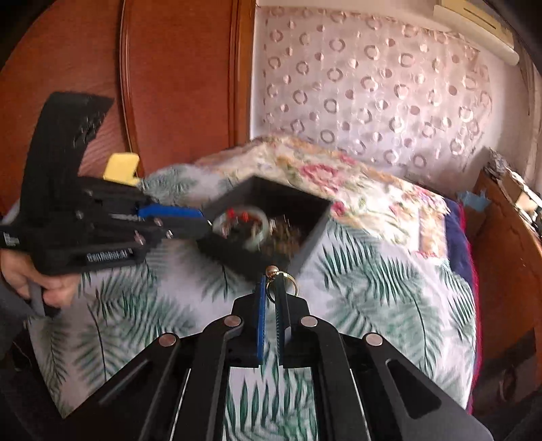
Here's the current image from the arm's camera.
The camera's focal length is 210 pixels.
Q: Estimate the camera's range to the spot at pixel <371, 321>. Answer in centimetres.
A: It's roughly 19.1 centimeters from the lens.
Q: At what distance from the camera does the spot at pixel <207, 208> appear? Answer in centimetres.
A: Somewhere near 24.3 centimeters.
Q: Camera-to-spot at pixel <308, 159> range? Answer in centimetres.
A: Estimated at 120.7 centimeters.
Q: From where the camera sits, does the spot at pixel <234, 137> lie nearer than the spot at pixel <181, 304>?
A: nope
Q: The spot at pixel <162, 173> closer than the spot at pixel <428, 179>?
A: yep
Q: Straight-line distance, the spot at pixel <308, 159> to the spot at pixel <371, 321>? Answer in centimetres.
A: Best guess: 114.9 centimeters.
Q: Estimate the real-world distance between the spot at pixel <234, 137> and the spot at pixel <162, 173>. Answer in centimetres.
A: The distance is about 104.1 centimeters.
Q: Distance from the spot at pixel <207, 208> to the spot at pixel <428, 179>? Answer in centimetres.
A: roughly 204.5 centimeters
